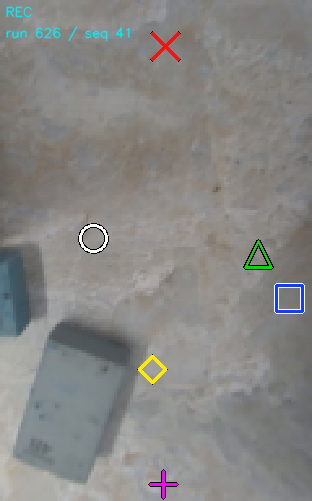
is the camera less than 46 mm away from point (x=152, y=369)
No
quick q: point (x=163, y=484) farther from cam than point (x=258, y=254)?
Yes
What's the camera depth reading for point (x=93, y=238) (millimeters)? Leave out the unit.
96
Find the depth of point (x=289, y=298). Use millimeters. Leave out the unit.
99
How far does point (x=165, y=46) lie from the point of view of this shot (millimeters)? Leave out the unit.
77
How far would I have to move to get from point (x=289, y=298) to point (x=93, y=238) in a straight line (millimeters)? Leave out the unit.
59
